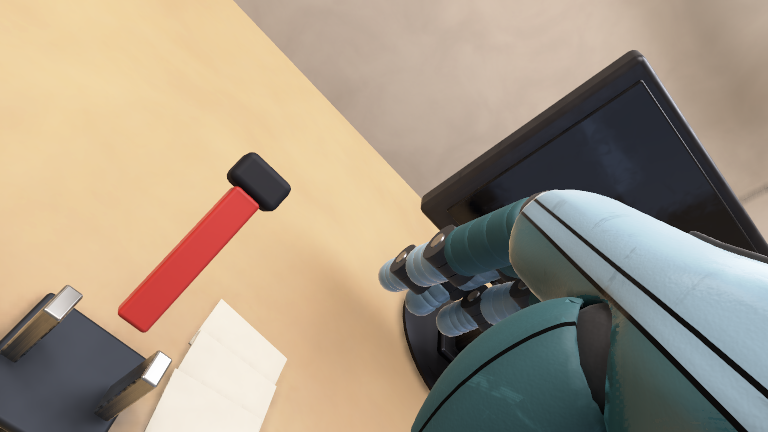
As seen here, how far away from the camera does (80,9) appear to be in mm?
823

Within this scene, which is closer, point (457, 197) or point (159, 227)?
point (159, 227)

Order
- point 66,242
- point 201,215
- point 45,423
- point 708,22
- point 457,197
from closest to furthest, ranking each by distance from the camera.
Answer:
point 45,423 < point 66,242 < point 201,215 < point 457,197 < point 708,22

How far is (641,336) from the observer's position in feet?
0.219

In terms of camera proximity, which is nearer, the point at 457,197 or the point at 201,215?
the point at 201,215

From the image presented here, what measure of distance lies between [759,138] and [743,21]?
2.151ft

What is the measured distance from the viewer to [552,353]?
0.075 m

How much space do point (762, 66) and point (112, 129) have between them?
299.0 cm

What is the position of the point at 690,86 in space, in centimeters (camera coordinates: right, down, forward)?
(157.7, -66.6, 267.8)

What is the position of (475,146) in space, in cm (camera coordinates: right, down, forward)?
(52.6, -40.0, 299.2)

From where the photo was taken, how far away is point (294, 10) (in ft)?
8.884

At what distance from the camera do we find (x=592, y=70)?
2.692 m

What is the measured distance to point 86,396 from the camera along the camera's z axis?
508mm

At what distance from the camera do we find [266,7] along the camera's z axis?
8.912 ft

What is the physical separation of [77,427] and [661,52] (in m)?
2.888

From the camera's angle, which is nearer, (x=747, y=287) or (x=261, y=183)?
(x=747, y=287)

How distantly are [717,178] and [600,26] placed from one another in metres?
2.038

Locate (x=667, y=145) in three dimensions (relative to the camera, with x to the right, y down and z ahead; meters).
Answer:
(0.434, -0.108, 0.796)

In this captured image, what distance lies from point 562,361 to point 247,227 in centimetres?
81.0

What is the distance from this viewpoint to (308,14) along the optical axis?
271.0cm

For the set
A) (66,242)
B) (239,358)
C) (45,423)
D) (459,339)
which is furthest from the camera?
(459,339)

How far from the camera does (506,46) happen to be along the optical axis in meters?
2.679

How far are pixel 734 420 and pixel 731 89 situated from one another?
3.206 m
